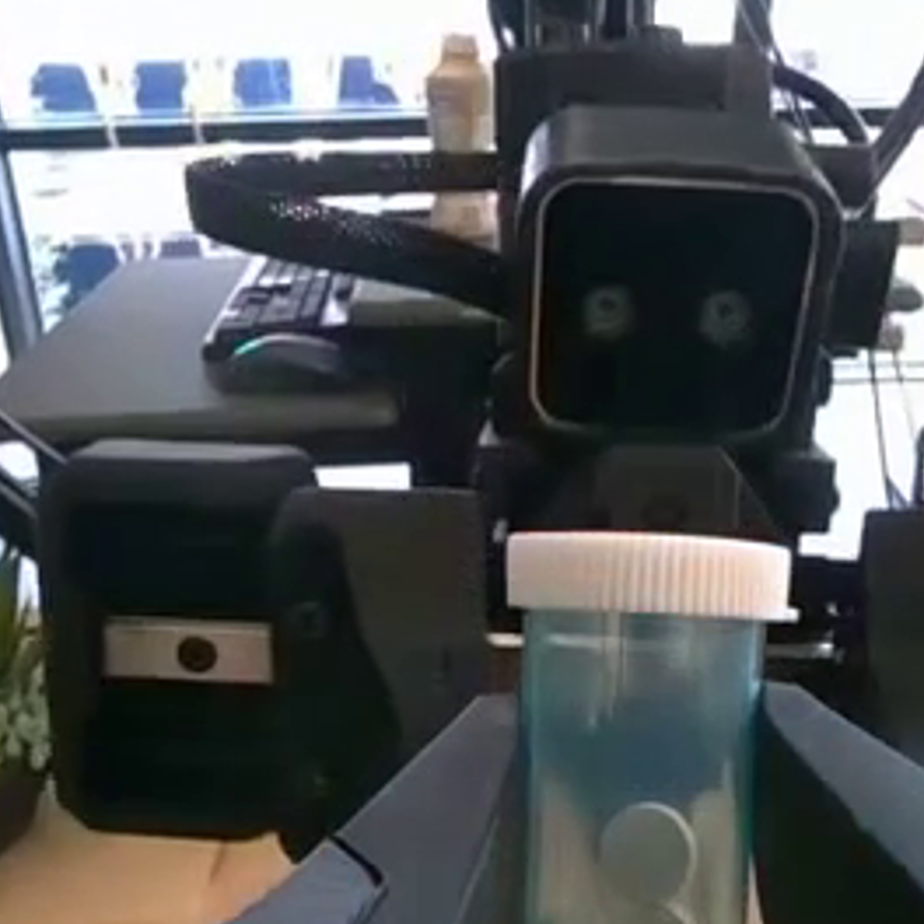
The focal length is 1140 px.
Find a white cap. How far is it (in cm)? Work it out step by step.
Pixel: (673, 575)
Endpoints: (507, 566), (790, 582)
Size in pixels = √((790 - 507)² + (582 - 566)²) = 283 px
Actual size ≈ 2.6 cm
Distance from the camera = focal length · actual size / size in pixels = 1140 · 2.6 / 283 = 10.5 cm
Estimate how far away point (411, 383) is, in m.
0.92
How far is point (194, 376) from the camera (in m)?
0.96
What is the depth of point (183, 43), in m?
3.14
